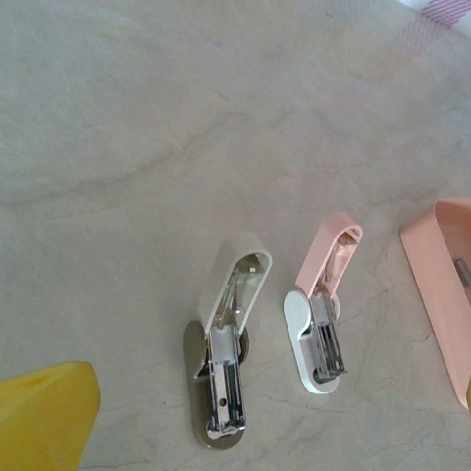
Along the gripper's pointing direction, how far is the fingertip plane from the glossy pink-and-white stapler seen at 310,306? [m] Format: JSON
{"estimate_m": 0.128}
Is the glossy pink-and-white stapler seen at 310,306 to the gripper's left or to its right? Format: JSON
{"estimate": "right"}
